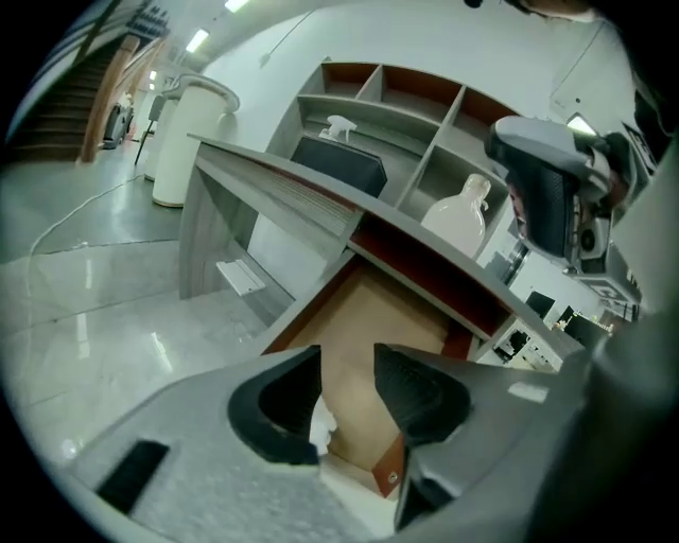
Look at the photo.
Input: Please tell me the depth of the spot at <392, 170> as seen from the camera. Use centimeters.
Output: 50.9 centimeters
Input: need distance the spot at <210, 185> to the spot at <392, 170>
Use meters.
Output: 0.664 meters
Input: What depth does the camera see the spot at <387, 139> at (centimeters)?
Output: 48.5 centimeters
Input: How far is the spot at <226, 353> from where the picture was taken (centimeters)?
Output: 54.7 centimeters
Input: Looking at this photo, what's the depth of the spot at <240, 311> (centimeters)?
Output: 71.5 centimeters
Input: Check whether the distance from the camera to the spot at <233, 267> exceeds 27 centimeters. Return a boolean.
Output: true
